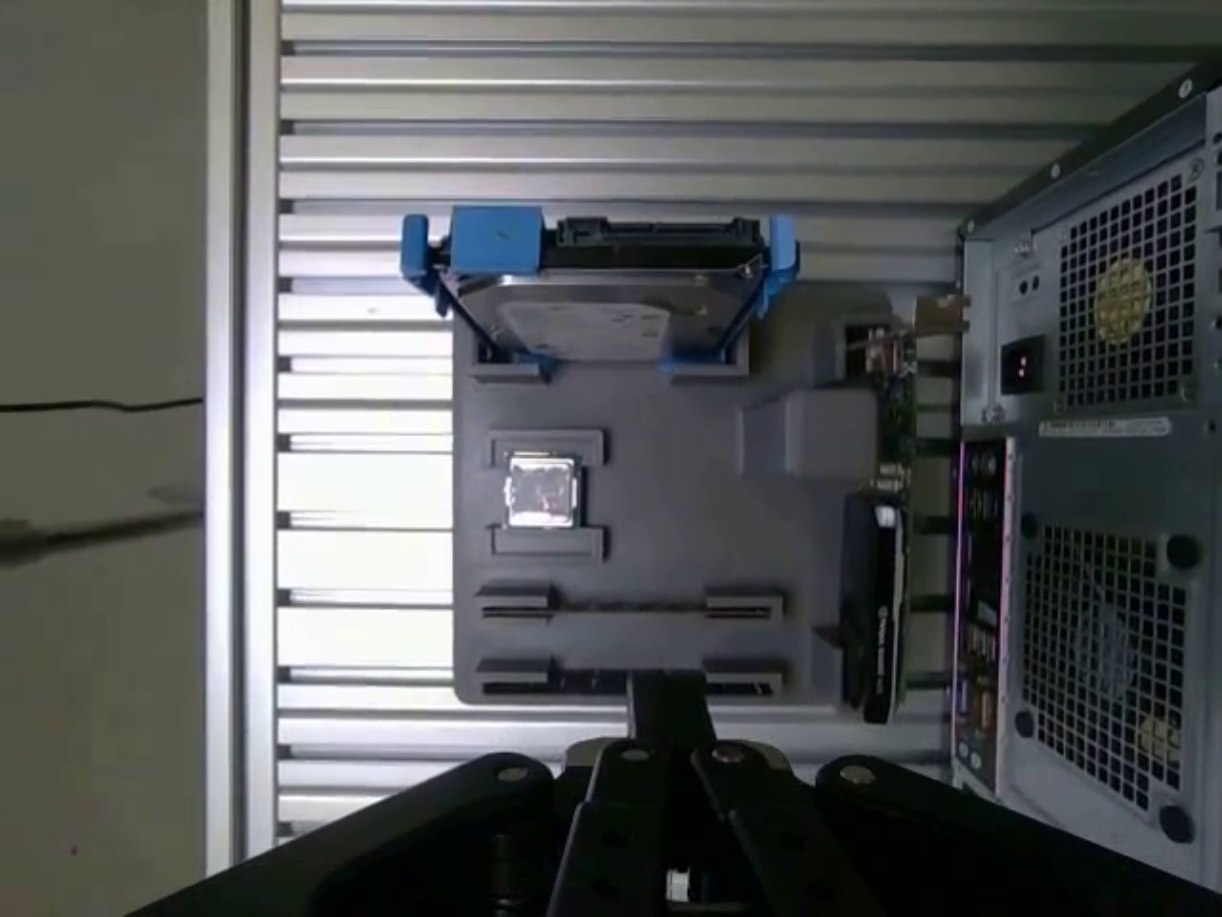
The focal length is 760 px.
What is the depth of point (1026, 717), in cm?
30.6
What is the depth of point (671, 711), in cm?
14.2
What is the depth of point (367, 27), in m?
0.377
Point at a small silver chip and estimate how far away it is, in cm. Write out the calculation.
Location: (541, 482)
Edge pixels: (541, 455), (541, 528)
Size in pixels = 528 - 455 = 73 px
Real size ≈ 3.5 cm
Depth = focal length · real size / size in pixels = 760 · 3.5 / 73 = 36.4 cm
